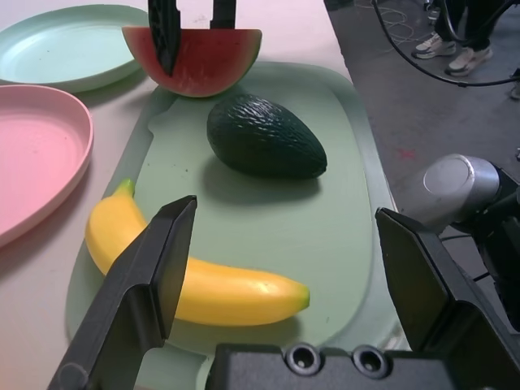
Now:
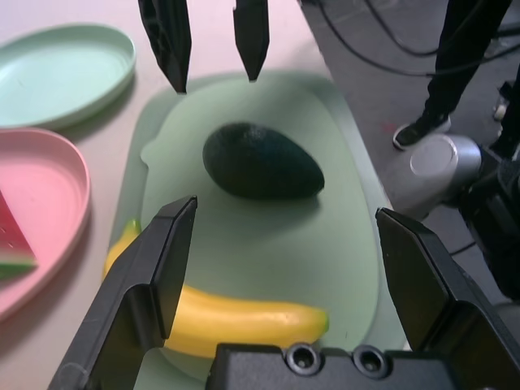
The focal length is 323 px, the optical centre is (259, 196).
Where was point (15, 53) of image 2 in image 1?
[48, 22]
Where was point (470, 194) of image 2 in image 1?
[484, 216]
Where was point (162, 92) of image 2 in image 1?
hidden
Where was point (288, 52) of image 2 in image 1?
[310, 49]
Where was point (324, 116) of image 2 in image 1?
[337, 109]
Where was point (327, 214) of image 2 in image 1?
[326, 198]
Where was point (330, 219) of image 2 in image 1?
[329, 204]
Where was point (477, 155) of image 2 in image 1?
[495, 178]
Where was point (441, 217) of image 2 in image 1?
[453, 251]
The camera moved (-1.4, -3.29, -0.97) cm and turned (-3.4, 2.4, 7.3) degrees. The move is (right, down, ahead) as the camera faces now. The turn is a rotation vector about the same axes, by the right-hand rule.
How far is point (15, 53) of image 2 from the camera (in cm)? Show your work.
Match in image 1: (48, 22)
Lens distortion: small
Corrected for the turn = (48, 22) rotated by (3.4, -2.4, -7.3) degrees = (-3, 22)
Shift in y = 22 − 53 = -31 px
Pixels from centre = 22 − 196 = -174 px
Depth = (focal length × move down − pixels from centre × move ahead) / shift = (323 × (-3.29) − (-174) × (-0.97)) / (-31) = (-1062.67 − 168.78) / (-31) = -1231.45 / (-31) = 39.7 cm
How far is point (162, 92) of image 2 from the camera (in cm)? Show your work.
Match in image 1: hidden, so can't triangulate
Estimated depth ≈ 36.3 cm
